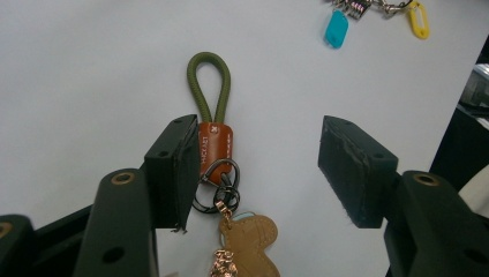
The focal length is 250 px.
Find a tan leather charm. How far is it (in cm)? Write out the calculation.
Pixel: (250, 233)
Edges: (224, 248), (269, 245)
Apparent size = sqrt((269 - 224)^2 + (248 - 245)^2) = 45 px
Physical size: about 2.6 cm
Depth = focal length * physical size / apparent size = 250 * 2.6 / 45 = 14.4 cm
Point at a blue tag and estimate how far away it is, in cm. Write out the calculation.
Pixel: (337, 29)
Edges: (327, 26), (345, 32)
Apparent size = sqrt((345 - 327)^2 + (32 - 26)^2) = 19 px
Physical size: about 1.9 cm
Depth = focal length * physical size / apparent size = 250 * 1.9 / 19 = 25.0 cm
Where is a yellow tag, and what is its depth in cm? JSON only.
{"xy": [418, 19], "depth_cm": 27.9}
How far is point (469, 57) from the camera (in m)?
0.28
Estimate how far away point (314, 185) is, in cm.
18.2
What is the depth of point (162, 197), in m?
0.08
